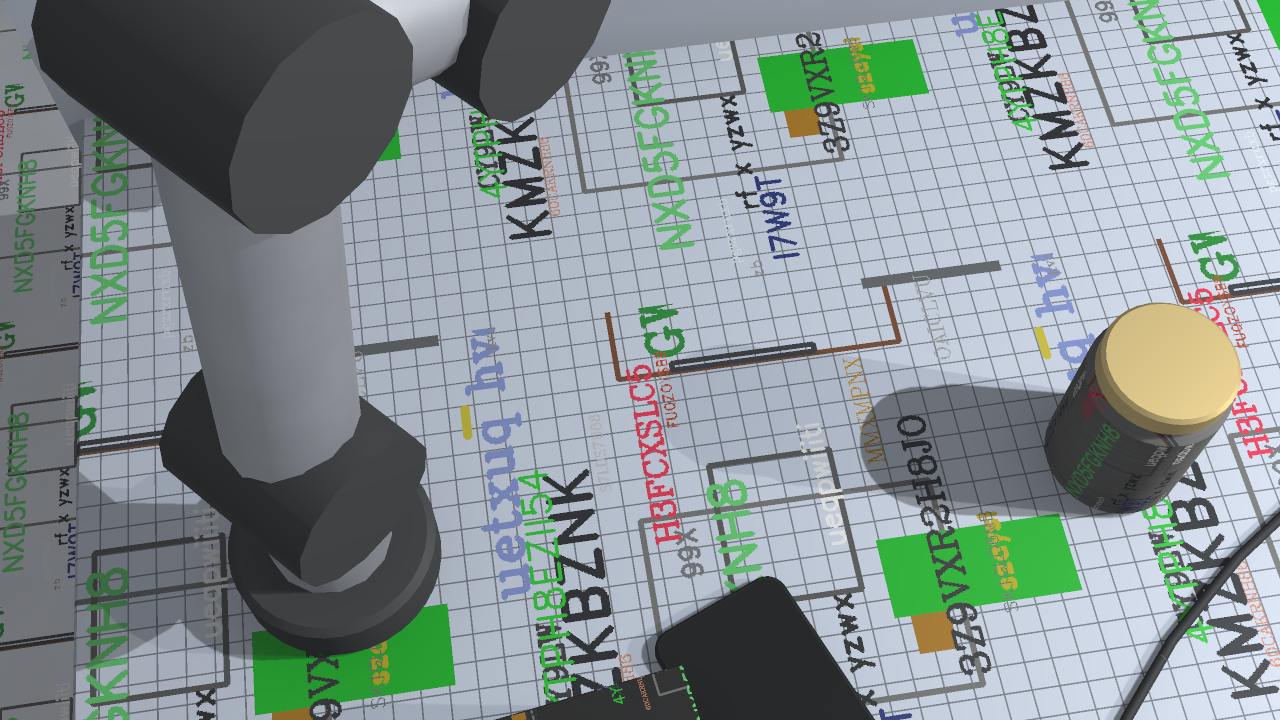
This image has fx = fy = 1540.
Operator: The spot at column 1196, row 397 closer than 30 cm to the lens?
Robot: no
Operator: What's the 3D distance the spot at column 433, row 478 to the jar at pixel column 1142, row 407? Give it in cm. Answer in a sentence.
Robot: In the real scene, the spot at column 433, row 478 and the jar at pixel column 1142, row 407 are separated by 36.7 cm, point to point.
Operator: The spot at column 274, row 141 is how far from the camera? Give it in cm. Answer in a sentence.
Robot: The distance from the camera to the spot at column 274, row 141 comes out to 46.1 cm.
Operator: What's the distance to the jar at pixel column 1142, row 407 from the camera position? Give it in cm. Answer in a sentence.
Robot: The jar at pixel column 1142, row 407 is at a depth of 73.2 cm.
Operator: depth of the spot at column 306, row 204
Give it in cm. Answer in a sentence.
Robot: The distance from the camera to the spot at column 306, row 204 comes out to 49.6 cm.
Operator: Which is the far one, the spot at column 389, row 503 or the spot at column 433, row 478? Answer in a sentence.
Robot: Between the spot at column 389, row 503 and the spot at column 433, row 478, the more distant from the lens is the spot at column 433, row 478.
Operator: What depth would a depth sensor at the camera report for the spot at column 1129, row 480? Give it in cm. Answer in a sentence.
Robot: The spot at column 1129, row 480 lies at roughly 78.2 cm from the camera.
